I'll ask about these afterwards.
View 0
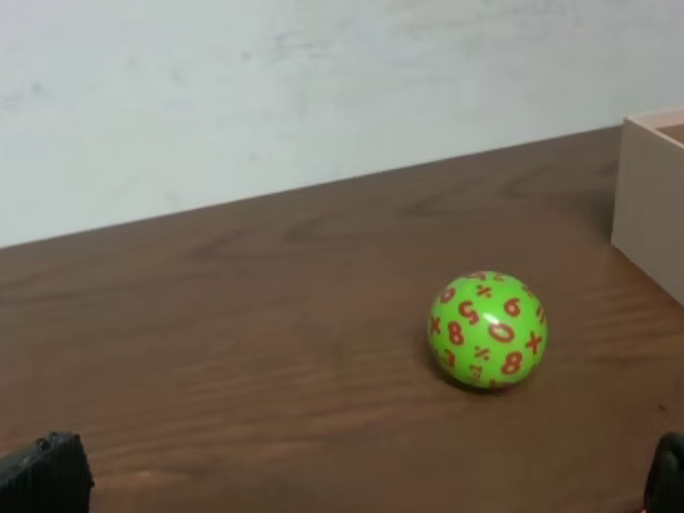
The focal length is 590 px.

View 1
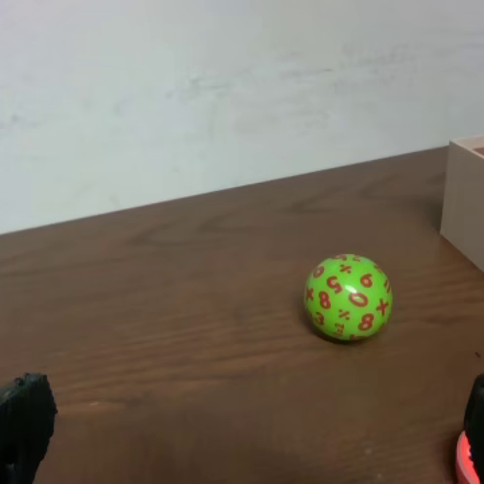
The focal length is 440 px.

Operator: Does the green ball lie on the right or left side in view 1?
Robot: right
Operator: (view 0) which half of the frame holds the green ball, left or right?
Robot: right
